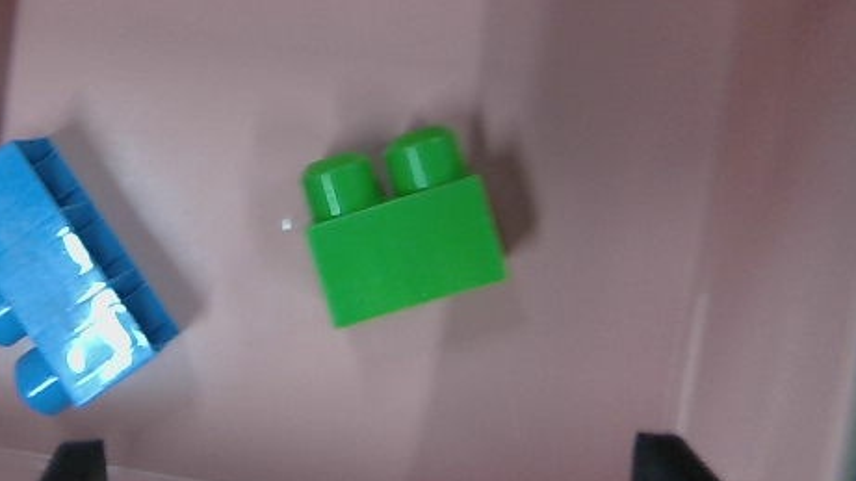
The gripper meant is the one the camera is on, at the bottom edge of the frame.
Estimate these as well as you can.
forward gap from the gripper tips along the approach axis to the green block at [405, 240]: 6 inches
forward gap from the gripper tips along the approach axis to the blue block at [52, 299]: 6 inches
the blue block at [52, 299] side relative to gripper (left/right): left
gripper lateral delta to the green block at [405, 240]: 1 inch to the right
